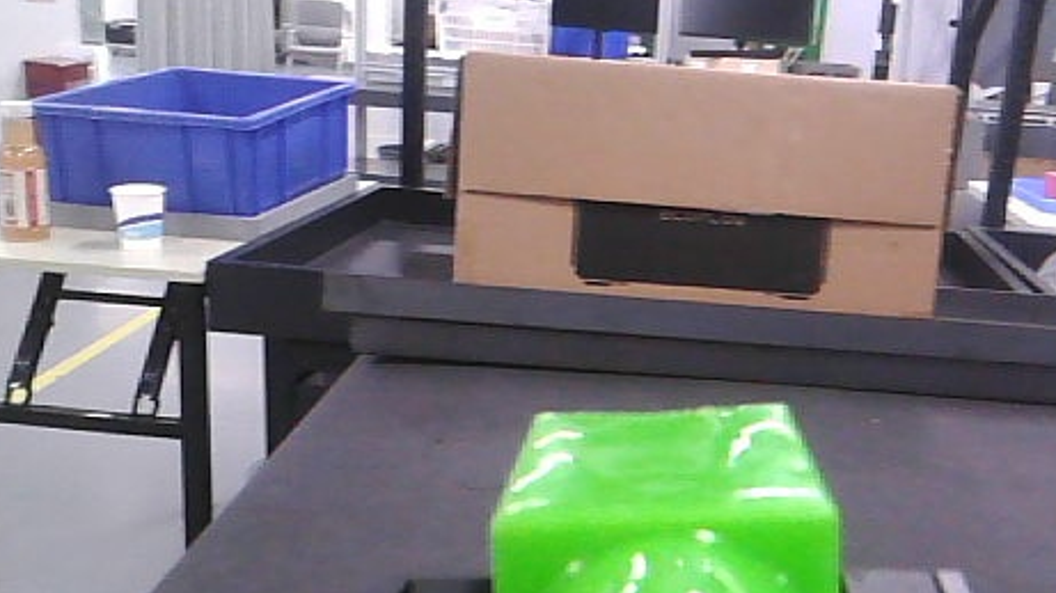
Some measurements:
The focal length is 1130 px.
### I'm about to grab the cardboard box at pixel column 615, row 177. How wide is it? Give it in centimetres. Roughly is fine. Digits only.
21

